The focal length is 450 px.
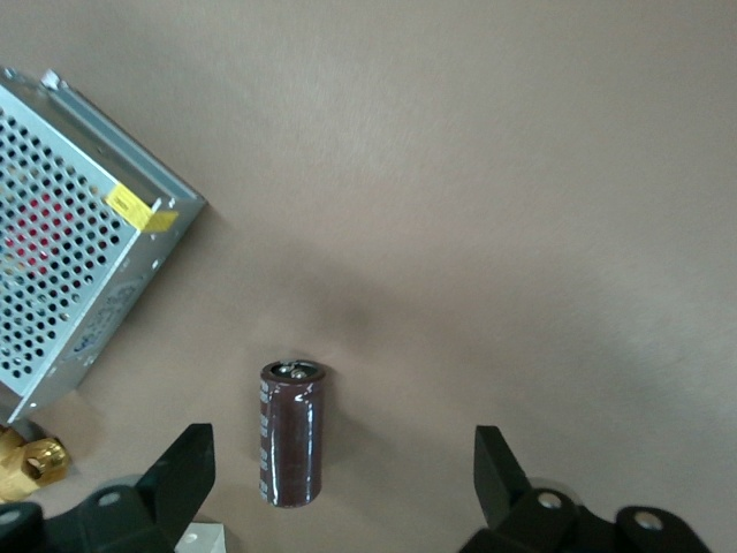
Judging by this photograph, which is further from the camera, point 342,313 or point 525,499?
point 342,313

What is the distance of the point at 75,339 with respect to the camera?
0.20 m

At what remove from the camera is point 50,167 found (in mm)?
185

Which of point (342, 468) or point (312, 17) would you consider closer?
point (312, 17)

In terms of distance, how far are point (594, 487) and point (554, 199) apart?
13.8 cm

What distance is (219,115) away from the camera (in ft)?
0.67

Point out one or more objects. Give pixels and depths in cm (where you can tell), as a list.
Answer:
- grey mesh metal box (69,230)
- brown electrolytic capacitor (290,434): 19.8 cm
- brass fitting (30,462): 23.1 cm

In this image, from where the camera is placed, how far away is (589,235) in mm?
194

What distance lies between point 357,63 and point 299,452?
17.4cm

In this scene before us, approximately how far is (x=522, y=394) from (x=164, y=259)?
183 millimetres

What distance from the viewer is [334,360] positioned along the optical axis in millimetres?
218

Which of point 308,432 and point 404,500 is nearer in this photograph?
point 308,432

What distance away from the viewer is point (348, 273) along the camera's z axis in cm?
21.0

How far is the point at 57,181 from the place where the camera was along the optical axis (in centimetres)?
18.1

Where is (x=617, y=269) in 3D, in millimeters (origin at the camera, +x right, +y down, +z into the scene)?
(108, -5, 195)

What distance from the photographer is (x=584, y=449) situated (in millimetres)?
209

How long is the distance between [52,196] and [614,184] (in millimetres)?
236

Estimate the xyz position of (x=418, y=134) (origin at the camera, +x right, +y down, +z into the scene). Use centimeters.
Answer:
(2.0, -6.5, 19.6)
